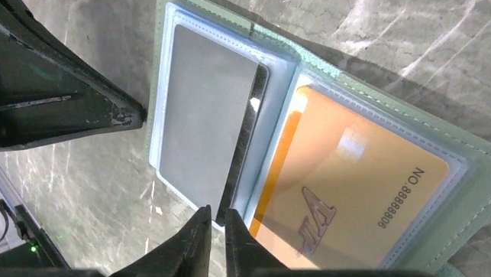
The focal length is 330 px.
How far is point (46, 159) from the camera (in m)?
0.382
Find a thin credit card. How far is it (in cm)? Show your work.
Location: (355, 180)
Edges: (272, 162), (402, 233)
Size in pixels = √((402 − 272)² + (233 − 162)²) = 148 px
True size ≈ 5.3 cm
Depth = focal length × true size / size in pixels = 330 × 5.3 / 148 = 11.8 cm
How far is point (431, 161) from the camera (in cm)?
9.4
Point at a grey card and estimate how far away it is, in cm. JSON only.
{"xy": [211, 71], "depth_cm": 14.1}
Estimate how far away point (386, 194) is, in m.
0.107
